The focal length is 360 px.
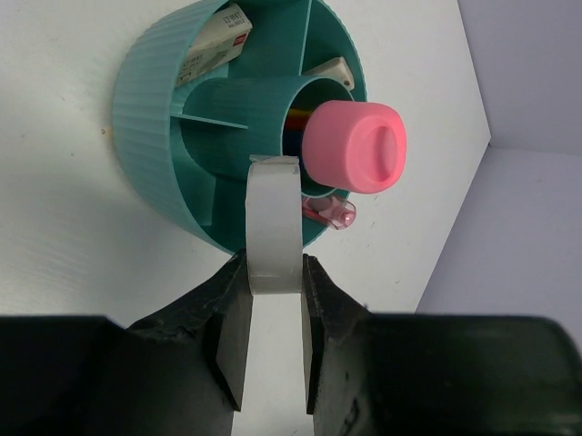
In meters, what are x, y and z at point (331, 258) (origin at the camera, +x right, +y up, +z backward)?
(0.048, -0.044, -0.423)

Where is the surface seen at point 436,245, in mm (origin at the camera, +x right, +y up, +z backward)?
(265, -44, -651)

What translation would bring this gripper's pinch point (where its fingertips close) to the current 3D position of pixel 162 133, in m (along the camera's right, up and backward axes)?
(-0.050, 0.055, -0.005)

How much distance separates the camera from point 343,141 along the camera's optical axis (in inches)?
6.00

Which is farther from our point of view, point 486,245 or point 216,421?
point 486,245

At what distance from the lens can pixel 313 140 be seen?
0.164 m

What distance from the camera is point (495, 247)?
26.65 inches

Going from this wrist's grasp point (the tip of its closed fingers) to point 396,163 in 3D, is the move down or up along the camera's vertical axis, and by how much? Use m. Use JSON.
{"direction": "up", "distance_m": 0.043}

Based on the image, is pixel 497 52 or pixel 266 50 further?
pixel 497 52

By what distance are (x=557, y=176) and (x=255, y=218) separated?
750mm

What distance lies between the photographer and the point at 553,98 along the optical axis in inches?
22.51

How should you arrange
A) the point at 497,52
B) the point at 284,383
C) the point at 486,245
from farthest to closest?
the point at 486,245 → the point at 497,52 → the point at 284,383

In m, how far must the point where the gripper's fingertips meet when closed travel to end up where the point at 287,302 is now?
0.247

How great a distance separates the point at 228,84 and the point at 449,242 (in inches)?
25.53

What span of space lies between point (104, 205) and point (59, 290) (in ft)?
0.195

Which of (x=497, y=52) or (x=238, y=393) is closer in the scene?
(x=238, y=393)

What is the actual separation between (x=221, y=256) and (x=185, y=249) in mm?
36

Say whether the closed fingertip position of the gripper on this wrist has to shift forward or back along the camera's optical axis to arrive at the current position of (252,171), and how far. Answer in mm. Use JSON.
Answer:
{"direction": "back", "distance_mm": 18}

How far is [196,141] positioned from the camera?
21.6 centimetres

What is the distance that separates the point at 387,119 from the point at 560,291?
0.622m

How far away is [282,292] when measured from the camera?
13.5cm

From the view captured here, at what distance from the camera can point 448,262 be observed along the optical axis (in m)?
0.716

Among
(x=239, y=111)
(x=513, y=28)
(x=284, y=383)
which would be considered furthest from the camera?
(x=513, y=28)

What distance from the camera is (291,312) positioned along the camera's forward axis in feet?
1.293

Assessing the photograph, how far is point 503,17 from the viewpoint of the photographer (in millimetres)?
487

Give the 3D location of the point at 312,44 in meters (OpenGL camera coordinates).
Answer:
(0.013, 0.111, -0.224)

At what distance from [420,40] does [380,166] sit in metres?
0.376
